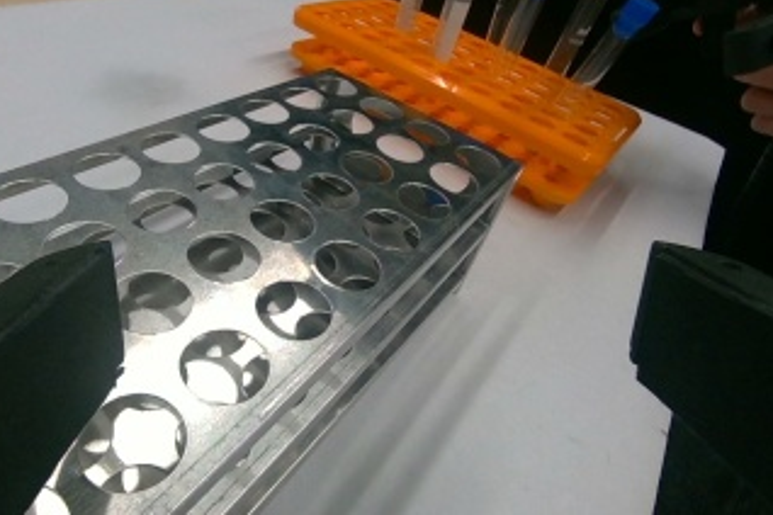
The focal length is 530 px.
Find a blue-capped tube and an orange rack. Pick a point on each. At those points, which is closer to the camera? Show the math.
Blue-capped tube: pixel (638, 10), depth ~ 28.3 cm
Orange rack: pixel (548, 120), depth ~ 33.1 cm
Depths: 28.3 < 33.1
Answer: blue-capped tube
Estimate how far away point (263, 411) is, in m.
0.11
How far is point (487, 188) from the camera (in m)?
0.20
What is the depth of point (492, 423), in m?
0.20
